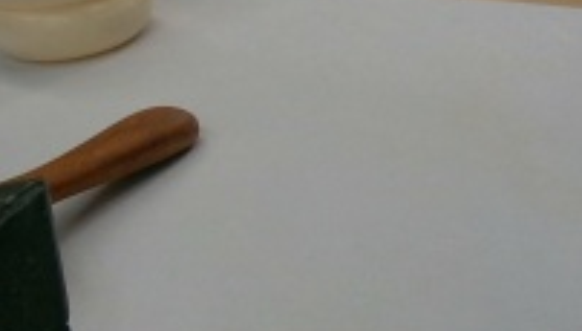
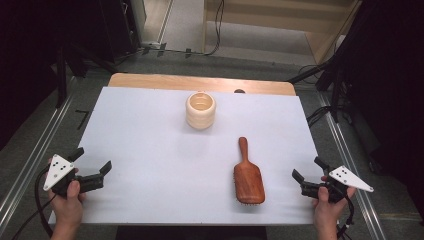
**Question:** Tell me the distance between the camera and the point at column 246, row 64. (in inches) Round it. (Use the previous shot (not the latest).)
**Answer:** It's roughly 14 inches from the lens.

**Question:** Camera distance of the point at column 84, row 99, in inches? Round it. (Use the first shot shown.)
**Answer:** Around 14 inches.

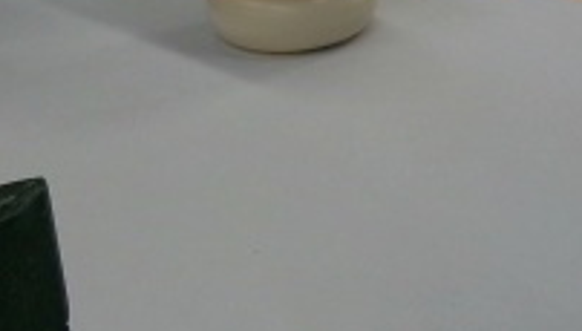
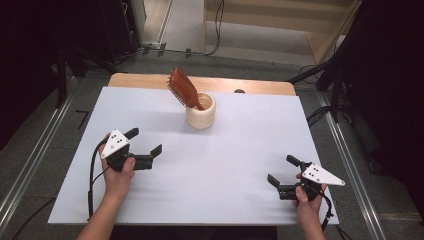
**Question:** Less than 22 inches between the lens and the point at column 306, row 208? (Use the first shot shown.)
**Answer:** yes

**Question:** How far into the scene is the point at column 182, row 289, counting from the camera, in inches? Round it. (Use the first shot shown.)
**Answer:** The point at column 182, row 289 sits about 8 inches away.

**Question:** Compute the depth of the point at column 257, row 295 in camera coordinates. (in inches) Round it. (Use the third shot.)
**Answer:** 8 inches, roughly.

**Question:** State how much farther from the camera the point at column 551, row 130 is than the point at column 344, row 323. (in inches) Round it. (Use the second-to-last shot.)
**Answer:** Just about 3 inches.

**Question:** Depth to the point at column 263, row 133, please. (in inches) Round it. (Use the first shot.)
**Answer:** 12 inches from the camera.

